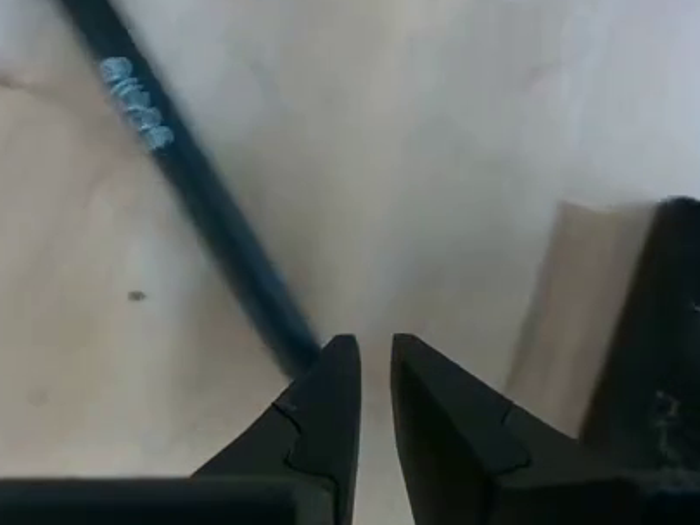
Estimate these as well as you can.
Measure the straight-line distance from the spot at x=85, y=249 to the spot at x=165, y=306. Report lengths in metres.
0.019

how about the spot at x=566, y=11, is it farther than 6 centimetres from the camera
yes

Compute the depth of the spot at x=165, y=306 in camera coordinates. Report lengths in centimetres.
11.5

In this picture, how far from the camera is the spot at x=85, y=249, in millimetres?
111

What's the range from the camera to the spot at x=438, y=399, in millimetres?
78

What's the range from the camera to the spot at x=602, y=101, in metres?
0.130

